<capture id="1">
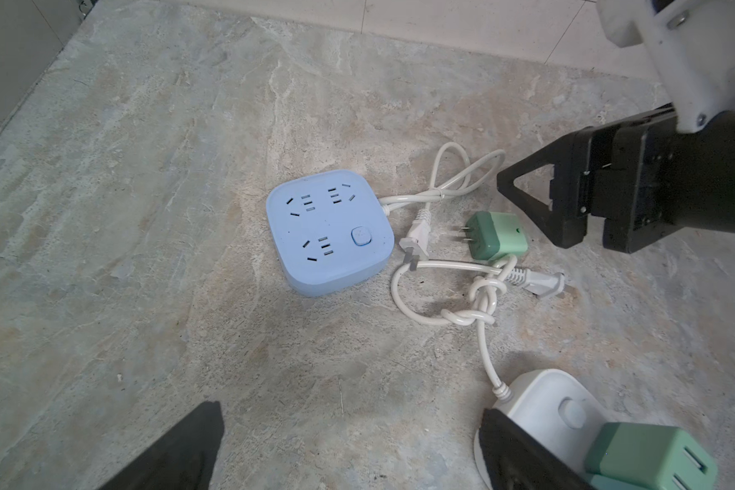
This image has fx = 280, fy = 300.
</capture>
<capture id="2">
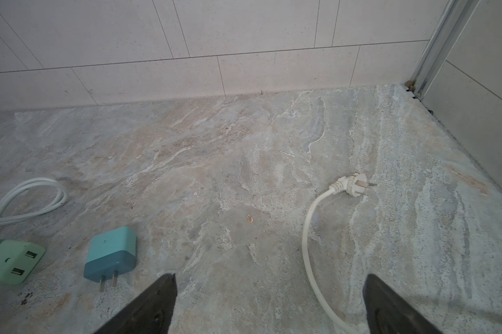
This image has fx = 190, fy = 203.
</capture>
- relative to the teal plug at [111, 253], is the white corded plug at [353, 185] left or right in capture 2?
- Right.
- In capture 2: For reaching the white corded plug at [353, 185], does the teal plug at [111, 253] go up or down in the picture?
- Up.
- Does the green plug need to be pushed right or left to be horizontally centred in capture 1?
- Left.
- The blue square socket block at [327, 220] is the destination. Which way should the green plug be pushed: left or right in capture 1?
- Left.
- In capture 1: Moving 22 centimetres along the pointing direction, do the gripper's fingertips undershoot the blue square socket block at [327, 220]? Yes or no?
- No.
